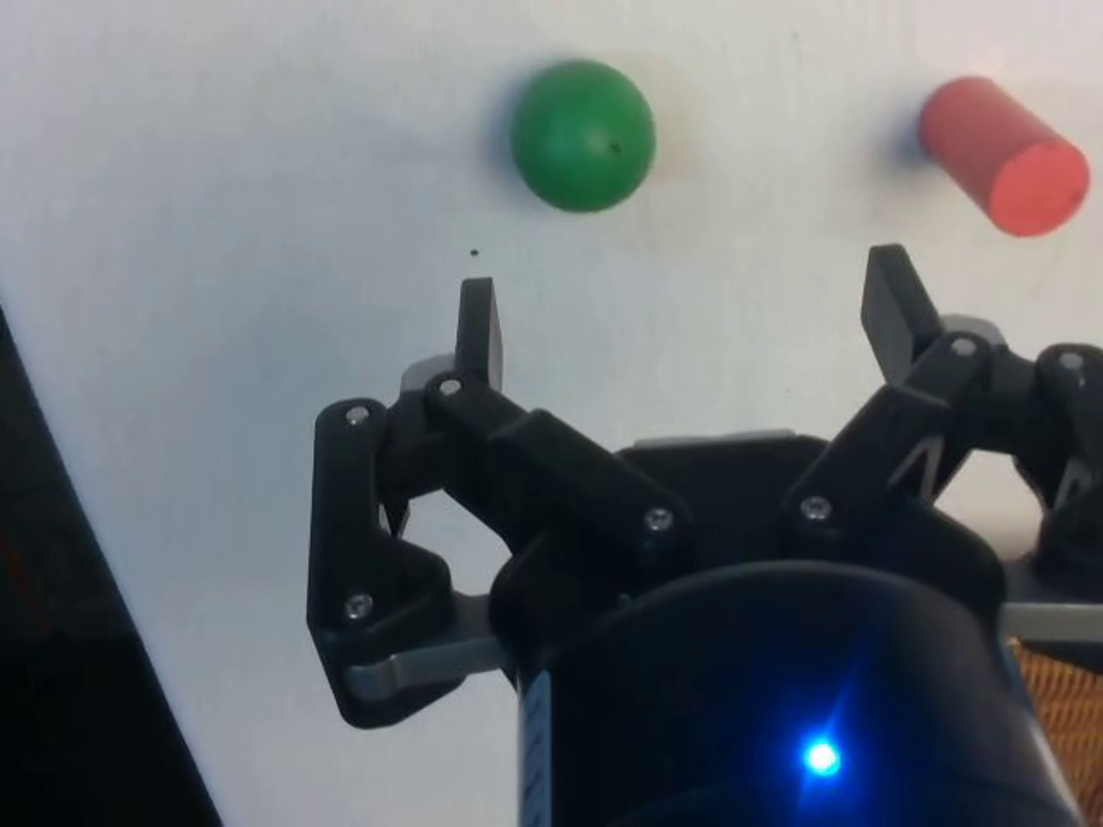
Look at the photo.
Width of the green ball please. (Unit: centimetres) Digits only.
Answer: 4.4
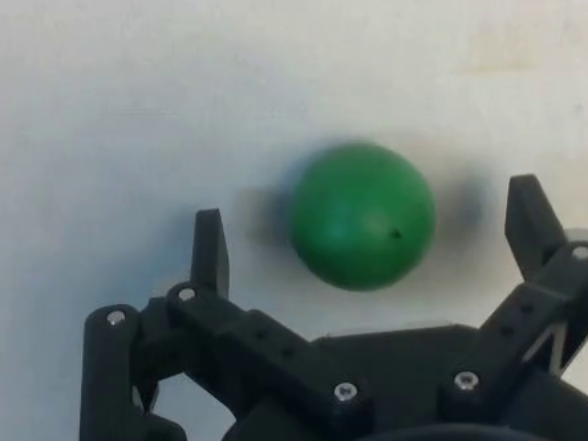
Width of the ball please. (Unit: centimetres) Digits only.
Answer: 4.3
